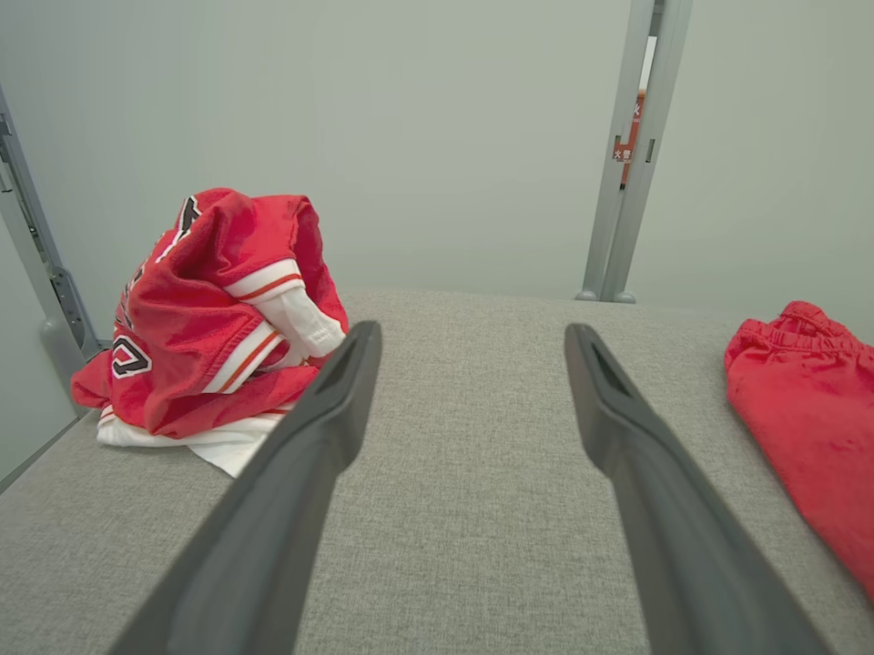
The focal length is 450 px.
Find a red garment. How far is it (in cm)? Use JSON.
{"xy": [198, 369], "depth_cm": 24.3}
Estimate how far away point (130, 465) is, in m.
0.27
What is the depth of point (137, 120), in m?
0.69
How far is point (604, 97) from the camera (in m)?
0.65
